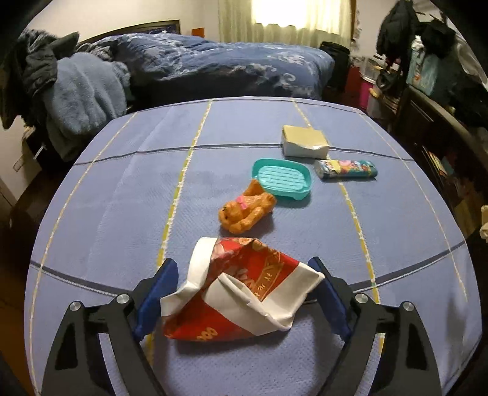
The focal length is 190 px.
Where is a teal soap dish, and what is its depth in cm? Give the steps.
Location: (282, 178)
Edge pixels: (252, 172), (311, 184)
Span in pixels = √((311 - 252)² + (184 - 172)²) = 60 px
Actual span ≈ 5.3 cm
Distance = focal length × actual span / span in pixels = 190 × 5.3 / 60 = 16.8 cm
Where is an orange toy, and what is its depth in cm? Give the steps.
Location: (247, 210)
Edge pixels: (223, 228), (266, 192)
Span in pixels = √((266 - 223)² + (228 - 192)²) = 56 px
Actual span ≈ 3.9 cm
Distance = focal length × actual span / span in pixels = 190 × 3.9 / 56 = 13.2 cm
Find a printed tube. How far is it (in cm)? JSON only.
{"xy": [346, 171], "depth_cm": 16.7}
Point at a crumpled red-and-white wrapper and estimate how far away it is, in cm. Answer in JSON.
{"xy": [241, 292], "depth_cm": 7.5}
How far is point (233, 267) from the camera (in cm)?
8.5
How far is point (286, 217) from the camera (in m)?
0.143
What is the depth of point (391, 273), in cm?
10.8
